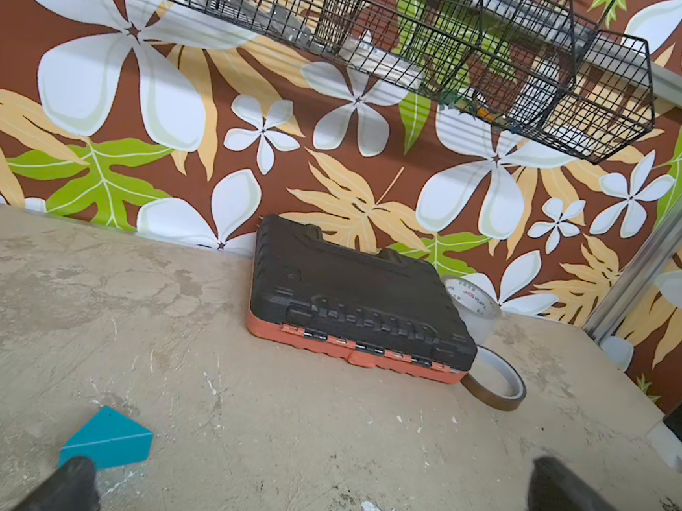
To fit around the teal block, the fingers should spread fifty-one millimetres.
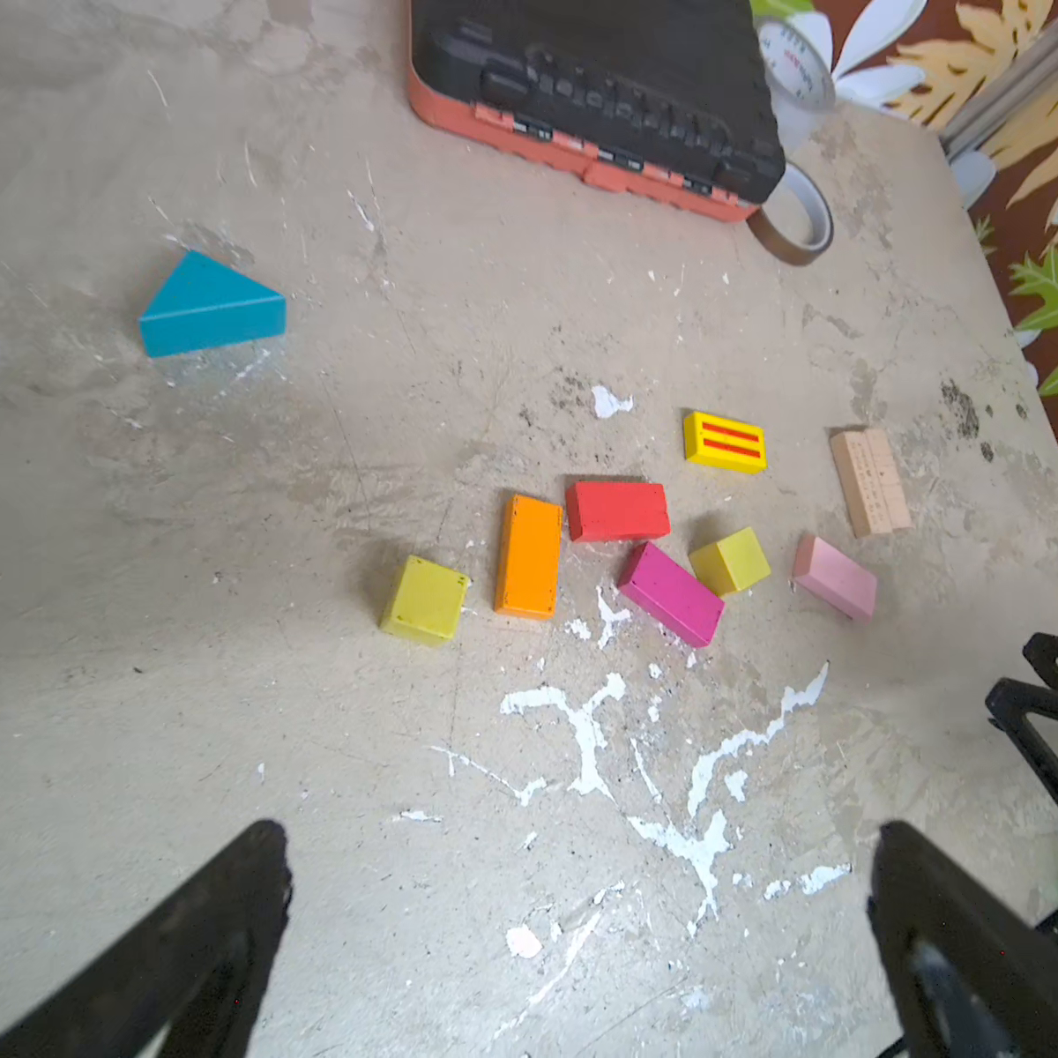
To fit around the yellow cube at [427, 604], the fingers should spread twenty-nine millimetres.
